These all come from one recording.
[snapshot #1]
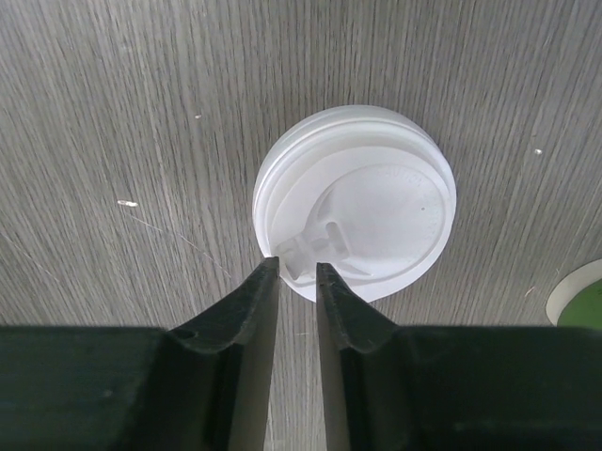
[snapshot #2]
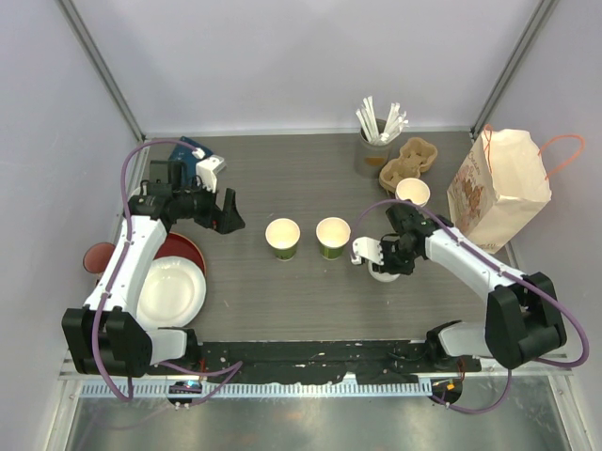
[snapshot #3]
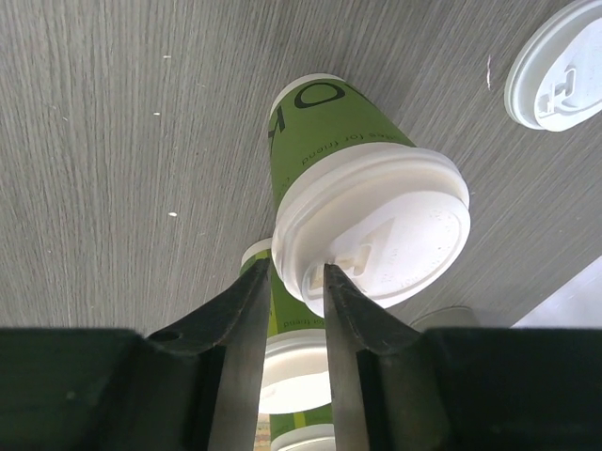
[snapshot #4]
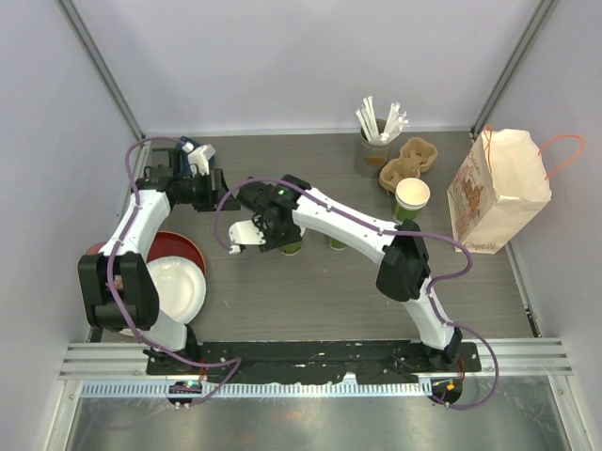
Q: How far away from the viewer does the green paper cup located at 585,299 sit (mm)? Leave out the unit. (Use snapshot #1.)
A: 204
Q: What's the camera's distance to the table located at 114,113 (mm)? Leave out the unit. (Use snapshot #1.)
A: 147
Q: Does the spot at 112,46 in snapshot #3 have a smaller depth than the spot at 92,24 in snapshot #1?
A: no
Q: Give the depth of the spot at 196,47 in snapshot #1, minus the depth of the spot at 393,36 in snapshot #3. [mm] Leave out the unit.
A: -75
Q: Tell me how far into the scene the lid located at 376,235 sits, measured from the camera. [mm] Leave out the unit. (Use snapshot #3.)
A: 140
